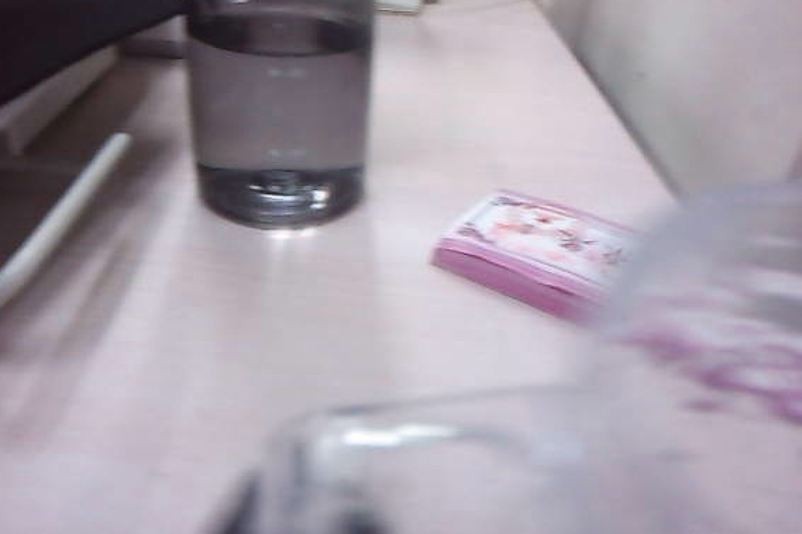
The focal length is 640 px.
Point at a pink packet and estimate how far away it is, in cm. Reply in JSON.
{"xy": [533, 247], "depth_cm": 22.8}
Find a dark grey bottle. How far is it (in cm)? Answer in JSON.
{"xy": [278, 83], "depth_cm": 21.8}
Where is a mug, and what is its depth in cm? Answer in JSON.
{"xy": [492, 478], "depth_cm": 15.3}
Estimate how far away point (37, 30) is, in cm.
22.5
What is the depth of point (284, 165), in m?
0.235
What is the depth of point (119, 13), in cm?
25.0
